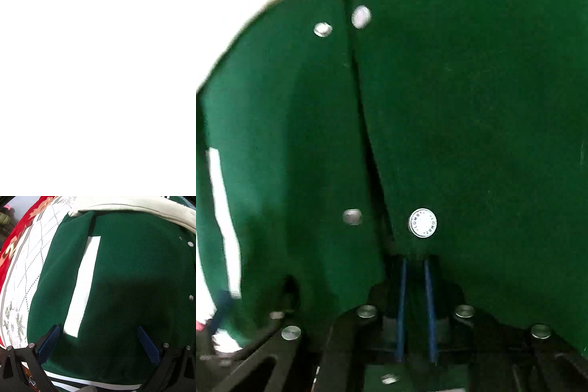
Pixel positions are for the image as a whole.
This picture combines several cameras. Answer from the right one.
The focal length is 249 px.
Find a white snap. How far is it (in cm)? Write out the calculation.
Location: (422, 222)
Opposite edges: (422, 208), (422, 238)
Apparent size = 238 - 208 = 30 px
Physical size ≈ 1.3 cm
Distance from the camera = focal length · physical size / apparent size = 249 · 1.3 / 30 = 10.8 cm
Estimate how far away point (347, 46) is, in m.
0.103
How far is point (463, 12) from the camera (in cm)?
9.0
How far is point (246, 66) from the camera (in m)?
0.116
